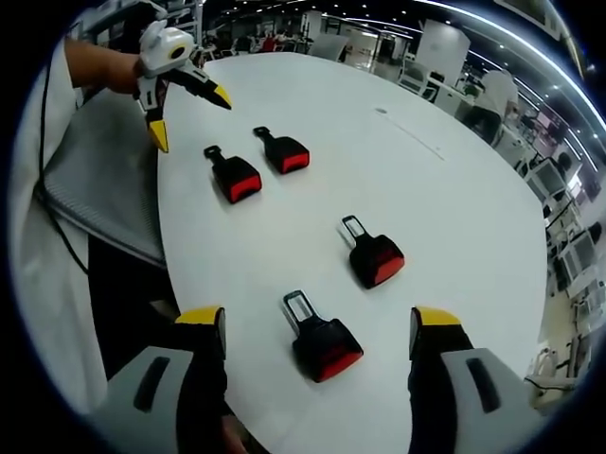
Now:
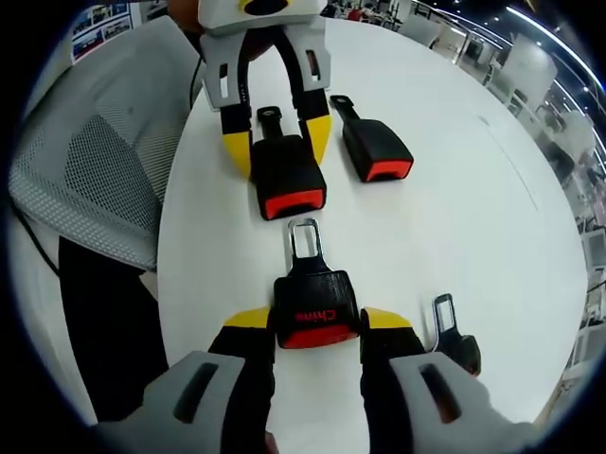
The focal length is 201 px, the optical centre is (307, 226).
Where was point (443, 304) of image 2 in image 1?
[350, 221]
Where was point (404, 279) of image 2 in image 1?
[314, 216]
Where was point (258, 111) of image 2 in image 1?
[205, 150]
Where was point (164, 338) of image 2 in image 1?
[170, 293]
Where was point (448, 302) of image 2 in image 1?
[353, 219]
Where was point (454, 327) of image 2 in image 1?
[365, 233]
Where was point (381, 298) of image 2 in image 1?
[301, 229]
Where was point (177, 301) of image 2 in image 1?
[177, 265]
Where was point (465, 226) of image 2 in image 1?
[358, 181]
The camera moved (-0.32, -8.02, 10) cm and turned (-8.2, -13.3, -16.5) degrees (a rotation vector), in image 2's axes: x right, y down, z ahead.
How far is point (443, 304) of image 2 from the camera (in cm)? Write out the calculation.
Same point in image 1: (350, 221)
Lens distortion: too large to triangulate
Estimated depth ~ 13.0 cm
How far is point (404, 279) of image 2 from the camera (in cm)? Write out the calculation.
Same point in image 1: (314, 216)
Lens distortion: too large to triangulate
Estimated depth ~ 14.7 cm
